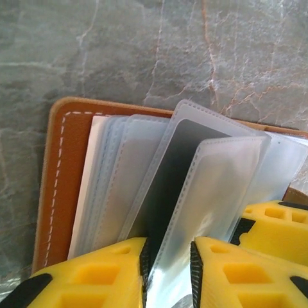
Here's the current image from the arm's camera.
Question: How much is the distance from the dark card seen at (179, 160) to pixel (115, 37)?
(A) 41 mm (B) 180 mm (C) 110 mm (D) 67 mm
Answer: (A)

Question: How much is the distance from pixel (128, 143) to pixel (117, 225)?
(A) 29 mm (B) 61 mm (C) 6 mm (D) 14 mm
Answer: (A)

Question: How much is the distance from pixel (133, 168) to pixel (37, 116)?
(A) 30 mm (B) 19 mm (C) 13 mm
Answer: (A)

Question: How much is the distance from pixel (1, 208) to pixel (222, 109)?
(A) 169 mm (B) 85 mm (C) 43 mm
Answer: (B)

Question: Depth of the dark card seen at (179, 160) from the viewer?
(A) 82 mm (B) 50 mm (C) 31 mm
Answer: (A)

